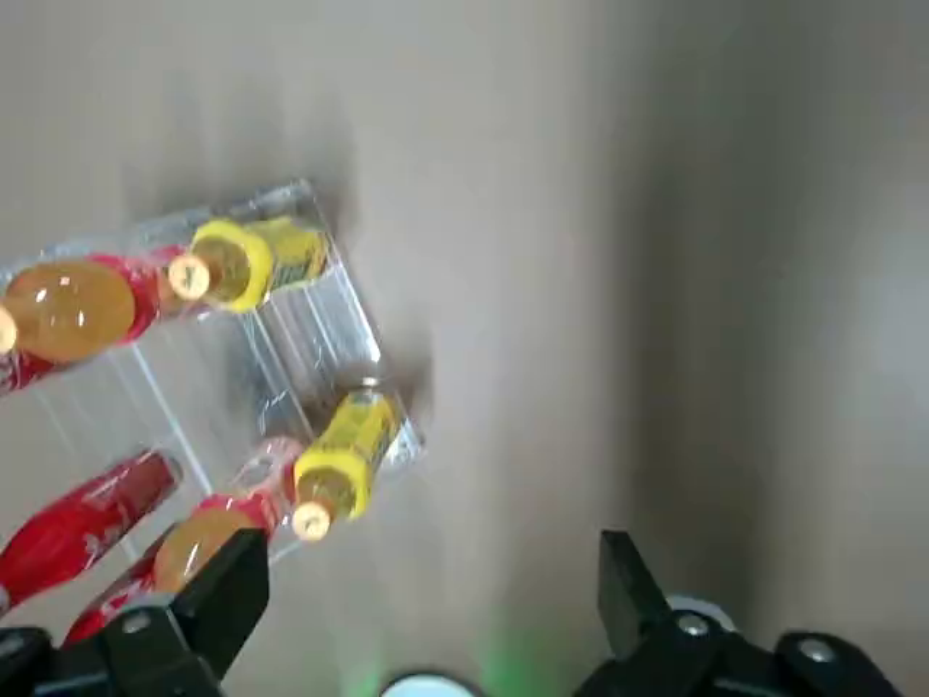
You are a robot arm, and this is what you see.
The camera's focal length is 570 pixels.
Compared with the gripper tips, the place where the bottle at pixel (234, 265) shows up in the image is higher.
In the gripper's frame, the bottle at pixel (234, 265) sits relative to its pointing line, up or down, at 84 millimeters up.
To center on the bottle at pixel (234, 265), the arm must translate left.
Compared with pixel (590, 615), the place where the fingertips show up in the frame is higher.
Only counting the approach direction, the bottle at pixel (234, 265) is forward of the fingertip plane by 257 millimeters.
